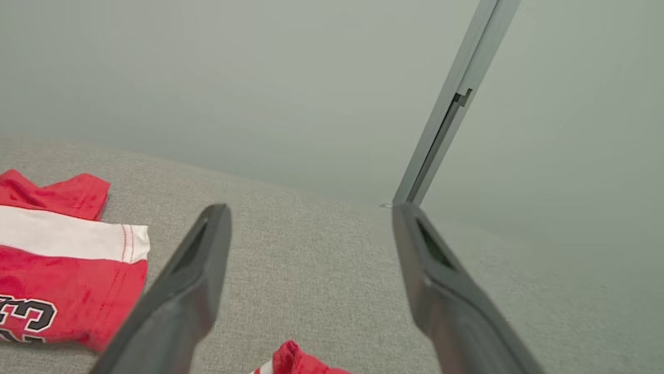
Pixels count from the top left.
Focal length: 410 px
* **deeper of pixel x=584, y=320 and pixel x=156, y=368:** pixel x=584, y=320
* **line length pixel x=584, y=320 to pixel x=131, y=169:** 484 mm
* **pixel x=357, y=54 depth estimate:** 688 mm
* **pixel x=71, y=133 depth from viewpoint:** 688 mm
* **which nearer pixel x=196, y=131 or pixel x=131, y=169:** pixel x=131, y=169
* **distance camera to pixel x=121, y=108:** 682 mm
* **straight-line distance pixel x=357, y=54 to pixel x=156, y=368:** 677 mm
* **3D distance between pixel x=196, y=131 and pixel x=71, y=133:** 215 mm
